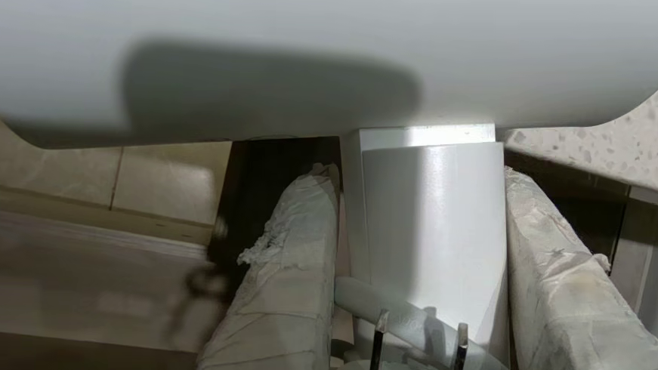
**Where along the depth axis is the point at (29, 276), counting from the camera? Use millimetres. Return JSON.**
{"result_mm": 646}

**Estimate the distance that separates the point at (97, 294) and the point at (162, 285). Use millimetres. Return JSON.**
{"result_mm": 79}

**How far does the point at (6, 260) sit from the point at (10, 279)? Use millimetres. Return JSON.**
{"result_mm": 25}

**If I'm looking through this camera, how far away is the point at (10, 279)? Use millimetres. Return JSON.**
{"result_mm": 641}

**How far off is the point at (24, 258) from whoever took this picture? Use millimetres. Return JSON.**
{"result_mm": 644}

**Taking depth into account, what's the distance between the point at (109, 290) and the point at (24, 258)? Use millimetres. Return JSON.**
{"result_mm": 105}

